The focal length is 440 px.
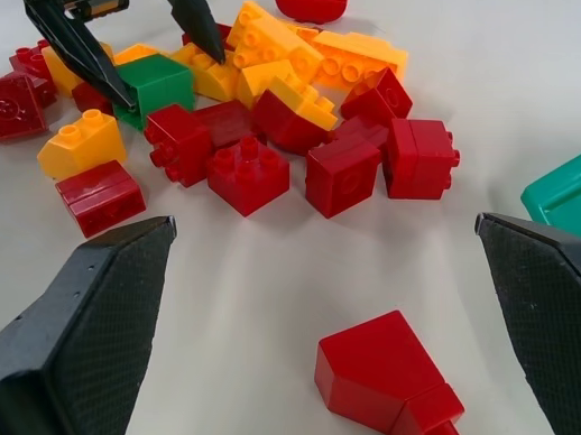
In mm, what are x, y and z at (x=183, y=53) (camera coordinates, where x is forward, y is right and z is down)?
(277, -67, -103)

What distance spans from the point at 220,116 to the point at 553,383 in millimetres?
205

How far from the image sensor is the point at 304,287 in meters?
0.19

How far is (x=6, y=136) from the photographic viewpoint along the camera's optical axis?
0.793 feet

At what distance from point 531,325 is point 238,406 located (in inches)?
4.31

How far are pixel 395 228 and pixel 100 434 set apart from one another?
17.0 centimetres

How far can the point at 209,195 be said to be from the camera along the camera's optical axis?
0.23 metres

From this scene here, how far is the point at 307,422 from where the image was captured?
0.15m

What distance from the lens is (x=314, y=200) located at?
0.727 feet

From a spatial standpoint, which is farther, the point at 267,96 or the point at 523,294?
the point at 267,96

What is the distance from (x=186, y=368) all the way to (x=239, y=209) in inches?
3.16

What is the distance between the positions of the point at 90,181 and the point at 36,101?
0.07 metres

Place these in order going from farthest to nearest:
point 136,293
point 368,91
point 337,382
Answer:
point 368,91
point 337,382
point 136,293

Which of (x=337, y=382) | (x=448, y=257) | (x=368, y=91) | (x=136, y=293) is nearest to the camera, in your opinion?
(x=136, y=293)

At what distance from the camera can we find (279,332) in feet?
0.58

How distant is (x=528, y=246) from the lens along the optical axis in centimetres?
7.9

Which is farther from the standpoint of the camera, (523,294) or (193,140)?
(193,140)

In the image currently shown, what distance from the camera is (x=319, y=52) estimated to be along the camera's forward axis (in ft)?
0.92

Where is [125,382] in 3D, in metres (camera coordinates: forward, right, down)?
(0.076, -0.028, 0.028)

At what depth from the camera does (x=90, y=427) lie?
66mm

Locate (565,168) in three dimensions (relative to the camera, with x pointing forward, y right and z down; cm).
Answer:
(17.4, 11.2, -2.0)

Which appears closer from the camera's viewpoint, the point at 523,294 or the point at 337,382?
the point at 523,294

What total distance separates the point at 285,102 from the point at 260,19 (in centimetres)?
6.8
